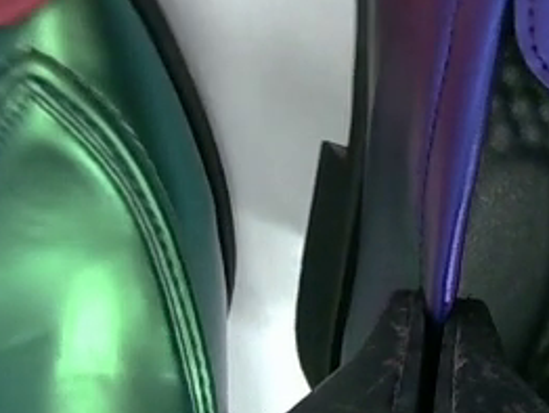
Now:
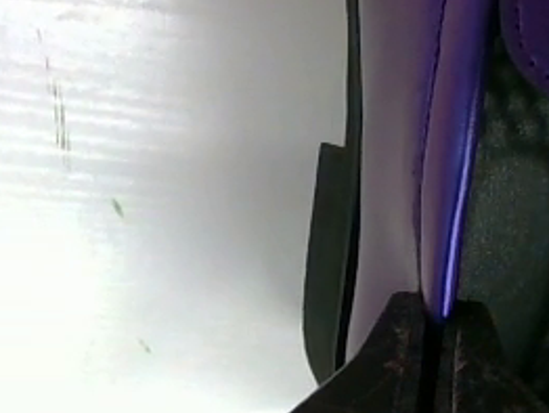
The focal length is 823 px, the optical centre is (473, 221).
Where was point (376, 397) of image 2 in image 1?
on the gripper
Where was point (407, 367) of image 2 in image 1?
on the gripper
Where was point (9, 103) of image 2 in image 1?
out of view
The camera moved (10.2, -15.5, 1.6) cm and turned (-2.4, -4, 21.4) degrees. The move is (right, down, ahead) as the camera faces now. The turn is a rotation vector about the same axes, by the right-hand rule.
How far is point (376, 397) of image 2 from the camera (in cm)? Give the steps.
Same point in image 1: it moves with the camera, so can't triangulate
Depth: about 9.5 cm
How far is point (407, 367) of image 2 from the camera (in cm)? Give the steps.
Same point in image 1: it moves with the camera, so can't triangulate
Depth: about 10.5 cm
